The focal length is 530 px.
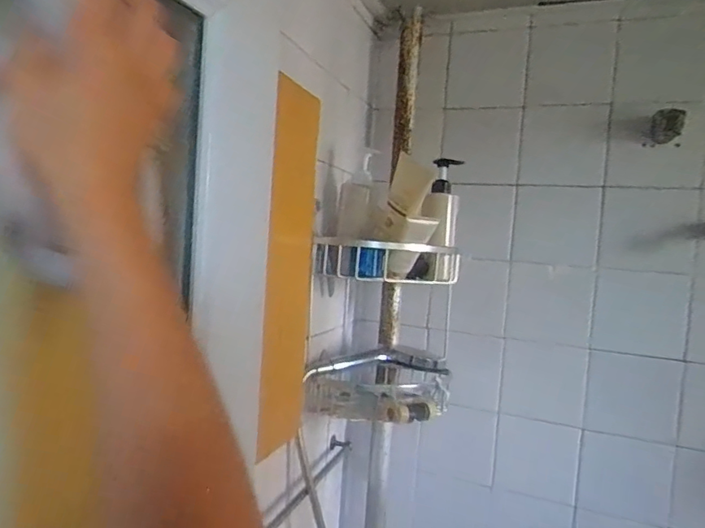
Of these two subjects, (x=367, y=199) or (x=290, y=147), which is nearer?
(x=290, y=147)

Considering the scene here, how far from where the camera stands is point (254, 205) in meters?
0.478

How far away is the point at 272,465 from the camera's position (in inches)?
32.64

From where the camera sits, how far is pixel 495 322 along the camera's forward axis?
1.073 m

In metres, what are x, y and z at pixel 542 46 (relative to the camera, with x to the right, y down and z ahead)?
(0.348, -0.400, 0.986)

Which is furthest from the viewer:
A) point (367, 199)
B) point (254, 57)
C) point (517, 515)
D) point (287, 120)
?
point (517, 515)

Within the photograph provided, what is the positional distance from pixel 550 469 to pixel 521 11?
0.856 m

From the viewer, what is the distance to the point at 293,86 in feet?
2.426

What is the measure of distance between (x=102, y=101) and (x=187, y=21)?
0.160 metres

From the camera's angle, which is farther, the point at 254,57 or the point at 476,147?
the point at 476,147

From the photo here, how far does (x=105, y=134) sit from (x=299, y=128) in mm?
482

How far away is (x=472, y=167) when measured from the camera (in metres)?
1.054

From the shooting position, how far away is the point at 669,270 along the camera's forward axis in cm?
101.3

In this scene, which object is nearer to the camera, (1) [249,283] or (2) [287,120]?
(1) [249,283]

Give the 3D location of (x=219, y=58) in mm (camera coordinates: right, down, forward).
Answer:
(-109, -169, 427)

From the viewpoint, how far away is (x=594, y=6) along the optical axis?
3.092 feet

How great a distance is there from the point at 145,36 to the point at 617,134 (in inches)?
34.73

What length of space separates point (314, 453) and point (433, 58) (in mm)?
791

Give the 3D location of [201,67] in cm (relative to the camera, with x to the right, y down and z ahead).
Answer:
(-12.2, -15.9, 42.0)

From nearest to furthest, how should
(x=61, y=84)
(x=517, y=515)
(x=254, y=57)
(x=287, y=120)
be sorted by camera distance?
1. (x=61, y=84)
2. (x=254, y=57)
3. (x=287, y=120)
4. (x=517, y=515)

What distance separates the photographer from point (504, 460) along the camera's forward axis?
42.43 inches

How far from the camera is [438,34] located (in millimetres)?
1025

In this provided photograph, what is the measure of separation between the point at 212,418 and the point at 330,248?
0.578 meters
